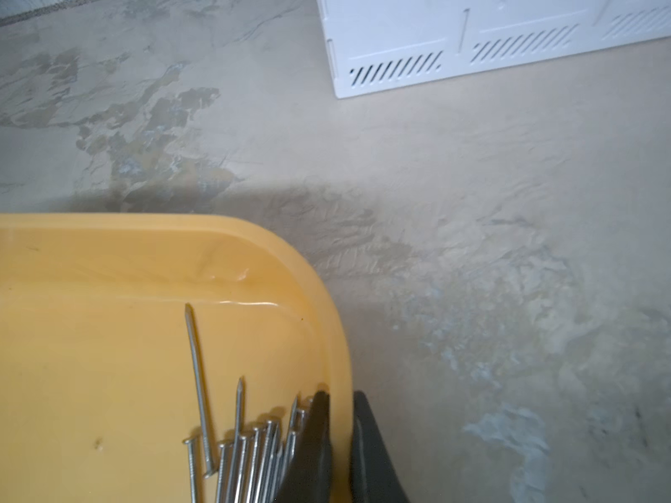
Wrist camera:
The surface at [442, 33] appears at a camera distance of 6.6 in.
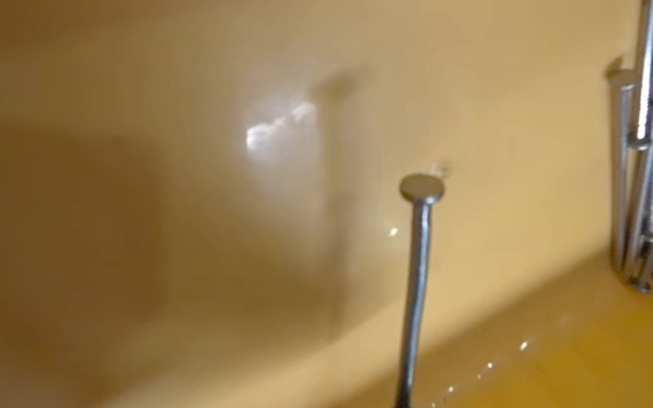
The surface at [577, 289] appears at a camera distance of 5.7 in.
